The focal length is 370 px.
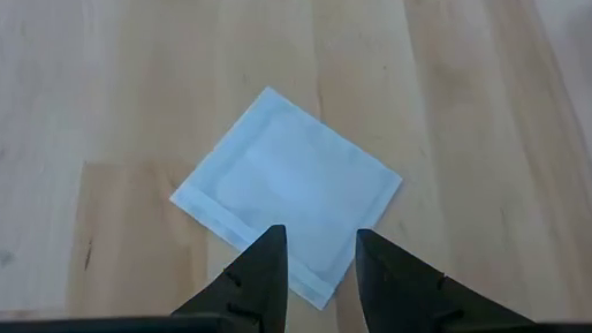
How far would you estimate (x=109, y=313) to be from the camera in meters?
0.114

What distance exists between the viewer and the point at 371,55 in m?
0.167

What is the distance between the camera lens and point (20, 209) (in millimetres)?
120

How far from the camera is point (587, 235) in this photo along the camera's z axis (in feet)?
0.501

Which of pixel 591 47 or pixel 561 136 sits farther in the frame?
pixel 591 47

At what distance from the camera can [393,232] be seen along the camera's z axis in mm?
139

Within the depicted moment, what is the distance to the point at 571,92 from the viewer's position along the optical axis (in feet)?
0.585

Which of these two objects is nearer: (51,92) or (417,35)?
(51,92)

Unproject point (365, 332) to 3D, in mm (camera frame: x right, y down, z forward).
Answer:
(24, 56, 125)

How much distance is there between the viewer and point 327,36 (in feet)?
0.546

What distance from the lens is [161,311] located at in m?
0.117

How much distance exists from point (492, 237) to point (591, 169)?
2.48 inches

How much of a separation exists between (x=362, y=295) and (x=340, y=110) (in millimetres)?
81

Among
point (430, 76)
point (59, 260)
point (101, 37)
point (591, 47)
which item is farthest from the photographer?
point (591, 47)

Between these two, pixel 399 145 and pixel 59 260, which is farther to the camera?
pixel 399 145

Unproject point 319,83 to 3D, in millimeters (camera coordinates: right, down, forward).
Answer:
(10, -34, 157)

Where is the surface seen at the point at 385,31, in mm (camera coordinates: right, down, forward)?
(41, -62, 173)

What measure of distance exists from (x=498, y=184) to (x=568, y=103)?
6.2 cm

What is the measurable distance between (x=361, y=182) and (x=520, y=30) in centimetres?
12.2

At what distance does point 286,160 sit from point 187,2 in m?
0.082

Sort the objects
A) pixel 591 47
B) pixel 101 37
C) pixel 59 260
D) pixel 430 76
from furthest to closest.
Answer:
pixel 591 47, pixel 430 76, pixel 101 37, pixel 59 260

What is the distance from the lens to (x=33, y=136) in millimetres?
129

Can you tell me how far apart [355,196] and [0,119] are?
0.427 ft
